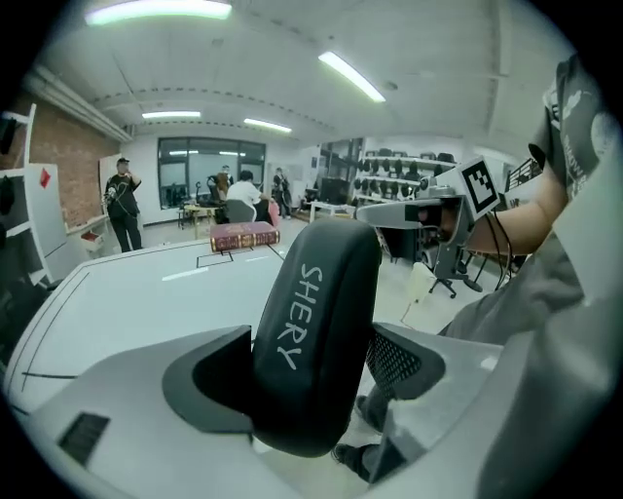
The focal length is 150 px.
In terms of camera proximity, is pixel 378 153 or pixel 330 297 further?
pixel 378 153

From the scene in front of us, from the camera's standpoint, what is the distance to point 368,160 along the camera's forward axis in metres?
2.71

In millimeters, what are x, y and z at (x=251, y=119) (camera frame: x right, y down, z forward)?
(-1366, -3049, 2623)

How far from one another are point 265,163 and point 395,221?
18.505ft

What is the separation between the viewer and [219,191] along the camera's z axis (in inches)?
82.36

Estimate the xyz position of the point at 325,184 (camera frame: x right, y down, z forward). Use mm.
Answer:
(295, -1254, 2675)

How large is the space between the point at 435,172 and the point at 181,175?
6.20m

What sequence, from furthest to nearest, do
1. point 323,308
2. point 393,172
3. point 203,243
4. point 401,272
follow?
point 393,172, point 401,272, point 203,243, point 323,308

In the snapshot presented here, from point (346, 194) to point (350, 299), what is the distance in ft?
9.84

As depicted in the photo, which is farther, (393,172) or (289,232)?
(289,232)

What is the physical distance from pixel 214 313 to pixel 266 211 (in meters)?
2.33

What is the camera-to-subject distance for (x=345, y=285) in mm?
82

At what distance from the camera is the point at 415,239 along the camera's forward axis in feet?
0.61

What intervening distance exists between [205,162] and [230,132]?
1.24m

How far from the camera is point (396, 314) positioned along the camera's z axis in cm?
122.4

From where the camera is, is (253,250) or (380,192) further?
(380,192)

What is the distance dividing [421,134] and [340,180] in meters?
1.96

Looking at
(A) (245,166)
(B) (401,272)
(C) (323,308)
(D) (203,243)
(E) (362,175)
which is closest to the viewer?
(C) (323,308)

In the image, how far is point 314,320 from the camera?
80mm

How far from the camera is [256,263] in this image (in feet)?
1.23

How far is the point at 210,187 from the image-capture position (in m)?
2.14

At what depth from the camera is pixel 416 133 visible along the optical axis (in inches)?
83.07

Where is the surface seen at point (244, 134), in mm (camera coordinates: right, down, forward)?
(-2143, -3806, 3848)
